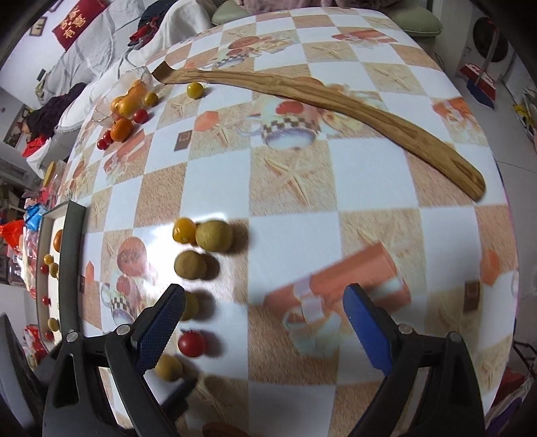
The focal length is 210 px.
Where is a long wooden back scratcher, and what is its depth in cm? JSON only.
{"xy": [405, 134], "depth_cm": 12.6}
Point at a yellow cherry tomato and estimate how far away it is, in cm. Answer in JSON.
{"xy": [183, 234], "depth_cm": 14.9}
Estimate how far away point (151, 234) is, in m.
0.179
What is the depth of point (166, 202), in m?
0.182
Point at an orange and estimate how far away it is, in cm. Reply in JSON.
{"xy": [121, 129], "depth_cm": 21.8}
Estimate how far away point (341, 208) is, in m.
0.139
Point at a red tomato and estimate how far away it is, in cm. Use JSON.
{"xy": [140, 117], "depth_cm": 22.4}
